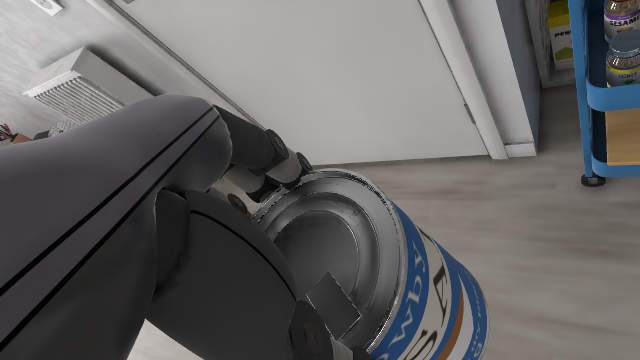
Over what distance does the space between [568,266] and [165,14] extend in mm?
1266

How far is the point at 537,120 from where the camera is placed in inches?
47.00

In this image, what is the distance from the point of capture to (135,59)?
126.2 cm

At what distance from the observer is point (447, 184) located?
1.293m

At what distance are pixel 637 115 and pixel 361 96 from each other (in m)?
0.669

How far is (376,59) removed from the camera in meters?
0.976

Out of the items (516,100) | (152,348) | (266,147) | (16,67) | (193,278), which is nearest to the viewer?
(193,278)

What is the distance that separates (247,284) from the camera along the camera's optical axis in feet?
0.256

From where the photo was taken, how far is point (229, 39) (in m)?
1.050

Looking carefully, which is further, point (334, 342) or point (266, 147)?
point (266, 147)

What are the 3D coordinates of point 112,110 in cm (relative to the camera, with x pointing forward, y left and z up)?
(136.5, 74.9, 25.1)

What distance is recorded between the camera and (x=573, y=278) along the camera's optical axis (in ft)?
3.203

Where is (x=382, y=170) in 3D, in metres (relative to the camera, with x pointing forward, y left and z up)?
(1.472, -0.243, 0.037)

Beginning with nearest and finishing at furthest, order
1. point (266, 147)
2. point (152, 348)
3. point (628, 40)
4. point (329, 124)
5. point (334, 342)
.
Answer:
point (334, 342) → point (266, 147) → point (628, 40) → point (329, 124) → point (152, 348)

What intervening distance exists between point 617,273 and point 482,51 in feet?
2.098

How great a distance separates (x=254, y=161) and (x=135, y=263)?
3.72 inches

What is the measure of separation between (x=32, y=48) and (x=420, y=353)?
1.711 m

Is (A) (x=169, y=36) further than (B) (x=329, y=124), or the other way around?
(B) (x=329, y=124)

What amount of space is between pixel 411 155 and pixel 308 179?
49.20 inches

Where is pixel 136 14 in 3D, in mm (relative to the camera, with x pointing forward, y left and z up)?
(1053, 511, 461)

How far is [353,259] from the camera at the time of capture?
6.00 inches

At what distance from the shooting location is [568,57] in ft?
3.841

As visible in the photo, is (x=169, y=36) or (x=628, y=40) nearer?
(x=628, y=40)
